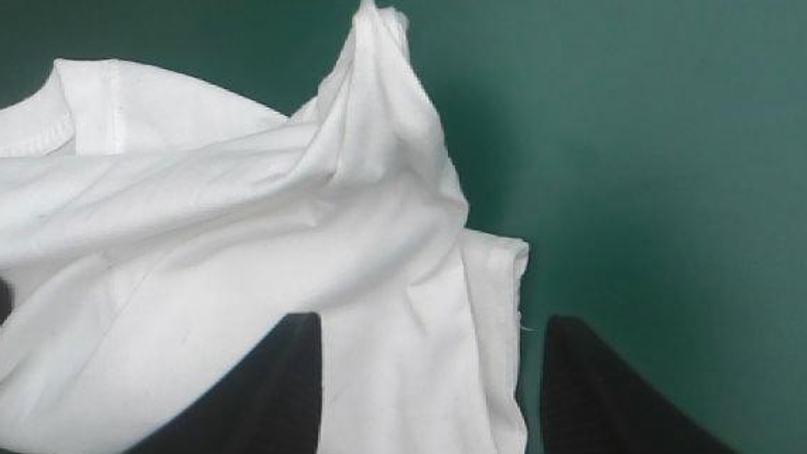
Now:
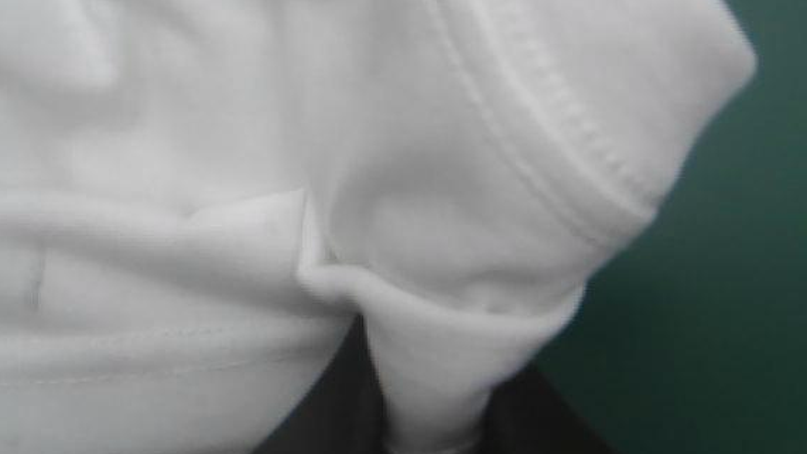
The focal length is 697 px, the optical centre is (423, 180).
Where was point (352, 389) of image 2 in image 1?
on the gripper
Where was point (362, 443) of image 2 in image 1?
on the gripper
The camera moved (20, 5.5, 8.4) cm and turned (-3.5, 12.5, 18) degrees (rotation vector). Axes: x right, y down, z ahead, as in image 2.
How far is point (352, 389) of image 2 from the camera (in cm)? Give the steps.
In image 1: it moves with the camera, so can't triangulate
Depth ≈ 9.1 cm
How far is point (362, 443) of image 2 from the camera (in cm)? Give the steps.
In image 1: it moves with the camera, so can't triangulate
Depth ≈ 7.9 cm
